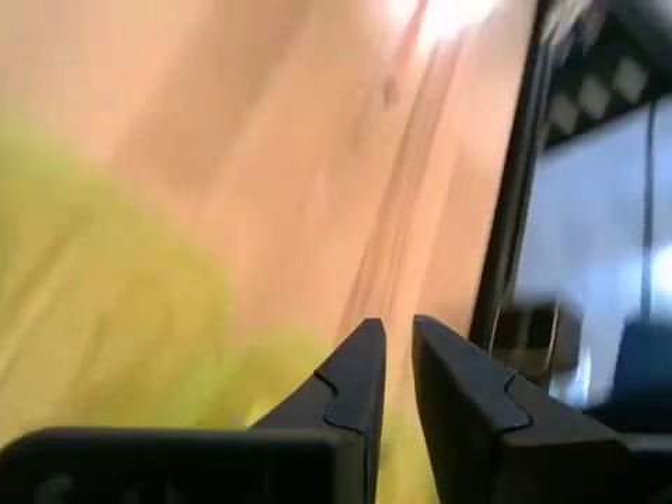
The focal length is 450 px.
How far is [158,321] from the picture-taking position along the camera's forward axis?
0.21 meters

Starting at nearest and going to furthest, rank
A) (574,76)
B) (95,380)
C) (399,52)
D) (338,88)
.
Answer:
(95,380), (338,88), (399,52), (574,76)

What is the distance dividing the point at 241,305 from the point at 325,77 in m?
0.16

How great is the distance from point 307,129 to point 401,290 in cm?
11.7

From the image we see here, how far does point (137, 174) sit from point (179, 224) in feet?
0.10

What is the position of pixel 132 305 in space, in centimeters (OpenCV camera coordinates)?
(-9.4, 2.5, 20.8)

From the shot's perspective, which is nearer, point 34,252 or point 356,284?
point 34,252

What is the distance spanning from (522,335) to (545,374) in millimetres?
29

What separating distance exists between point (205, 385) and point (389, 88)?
0.770 feet

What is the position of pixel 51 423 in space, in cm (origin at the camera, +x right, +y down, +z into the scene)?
(-11.5, 7.0, 18.2)

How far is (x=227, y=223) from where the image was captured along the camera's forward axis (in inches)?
9.47

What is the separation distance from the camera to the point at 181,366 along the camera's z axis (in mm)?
212

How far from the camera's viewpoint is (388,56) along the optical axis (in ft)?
1.09

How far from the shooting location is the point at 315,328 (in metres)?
0.25

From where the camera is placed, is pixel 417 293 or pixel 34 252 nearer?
pixel 34 252

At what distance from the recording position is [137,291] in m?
0.21

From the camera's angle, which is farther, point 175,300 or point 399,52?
point 399,52

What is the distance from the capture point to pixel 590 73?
1.910 ft

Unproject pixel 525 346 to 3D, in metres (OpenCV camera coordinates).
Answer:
(0.117, 0.058, 0.277)

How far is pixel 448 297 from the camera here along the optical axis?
0.31 m

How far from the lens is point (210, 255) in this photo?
0.23 m

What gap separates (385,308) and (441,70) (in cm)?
20.4

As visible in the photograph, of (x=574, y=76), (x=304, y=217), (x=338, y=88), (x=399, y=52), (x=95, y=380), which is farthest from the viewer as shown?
(x=574, y=76)
